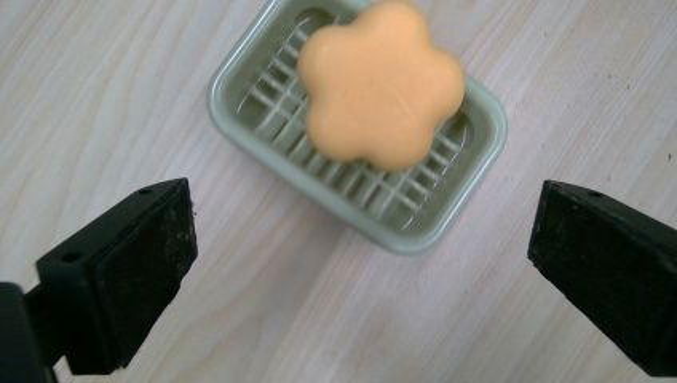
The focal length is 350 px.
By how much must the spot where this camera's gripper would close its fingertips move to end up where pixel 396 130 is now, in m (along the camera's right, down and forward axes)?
(0.010, -0.028, 0.009)

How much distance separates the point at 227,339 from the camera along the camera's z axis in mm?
179

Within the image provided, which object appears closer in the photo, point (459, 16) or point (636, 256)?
point (636, 256)

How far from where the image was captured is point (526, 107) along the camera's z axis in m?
0.19

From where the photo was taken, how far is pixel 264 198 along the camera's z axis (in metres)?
0.18

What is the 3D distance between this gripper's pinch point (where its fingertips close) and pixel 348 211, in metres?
0.04

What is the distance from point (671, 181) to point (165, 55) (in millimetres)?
281

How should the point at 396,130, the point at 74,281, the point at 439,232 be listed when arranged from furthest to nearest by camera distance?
1. the point at 439,232
2. the point at 396,130
3. the point at 74,281

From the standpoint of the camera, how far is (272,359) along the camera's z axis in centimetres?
18.0

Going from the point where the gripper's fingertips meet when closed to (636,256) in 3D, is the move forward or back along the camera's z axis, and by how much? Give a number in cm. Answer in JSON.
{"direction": "back", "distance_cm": 4.8}

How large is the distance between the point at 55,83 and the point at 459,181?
0.20 metres

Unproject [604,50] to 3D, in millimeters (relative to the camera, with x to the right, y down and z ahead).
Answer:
(147, -77, 188)

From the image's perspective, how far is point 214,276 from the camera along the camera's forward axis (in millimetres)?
178

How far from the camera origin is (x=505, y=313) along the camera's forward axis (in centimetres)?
18.8

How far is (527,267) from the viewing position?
0.19 metres

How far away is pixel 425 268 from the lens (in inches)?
7.24

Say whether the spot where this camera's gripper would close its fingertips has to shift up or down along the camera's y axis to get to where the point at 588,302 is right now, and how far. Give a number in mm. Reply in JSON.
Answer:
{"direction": "down", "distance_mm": 18}

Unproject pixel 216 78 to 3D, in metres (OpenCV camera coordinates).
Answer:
(-0.051, -0.047, 0.145)

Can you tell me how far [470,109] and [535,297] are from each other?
0.11m

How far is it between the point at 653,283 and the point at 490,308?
0.448 ft

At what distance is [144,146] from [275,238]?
0.267ft

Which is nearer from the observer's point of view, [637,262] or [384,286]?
[637,262]

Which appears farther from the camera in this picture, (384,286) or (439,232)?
(384,286)

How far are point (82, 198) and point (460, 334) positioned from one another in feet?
0.69

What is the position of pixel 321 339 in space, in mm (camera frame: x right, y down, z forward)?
(-8, 78, 182)

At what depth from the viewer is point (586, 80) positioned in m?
0.19

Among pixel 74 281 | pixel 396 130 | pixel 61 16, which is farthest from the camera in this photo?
pixel 61 16
